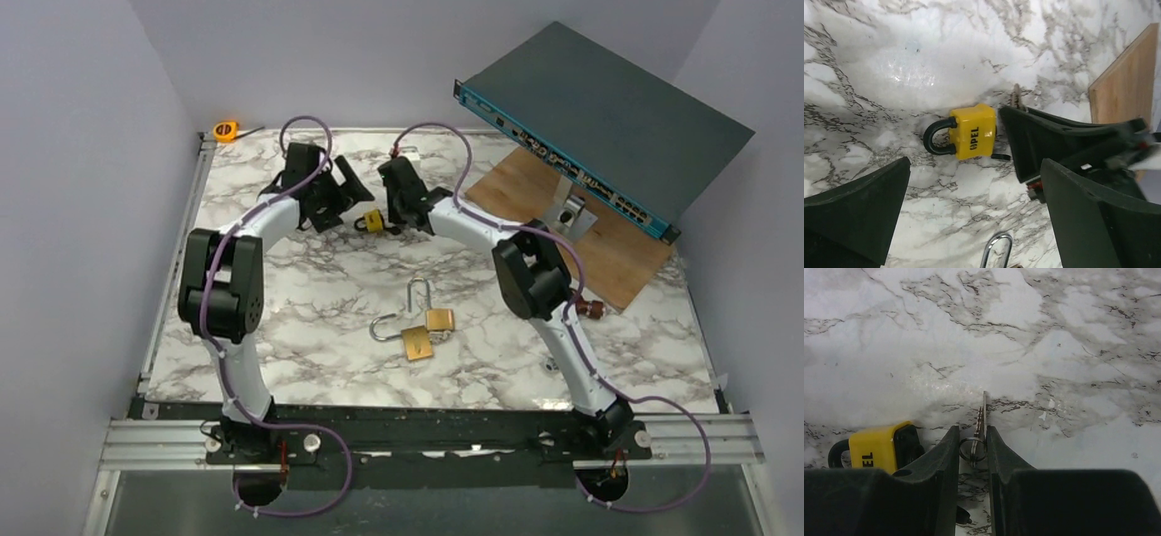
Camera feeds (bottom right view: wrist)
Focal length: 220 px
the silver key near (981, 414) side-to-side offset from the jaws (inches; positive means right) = 0.2
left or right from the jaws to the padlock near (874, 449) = left
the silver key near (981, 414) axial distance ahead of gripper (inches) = 0.5
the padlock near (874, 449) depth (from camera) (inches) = 5.1
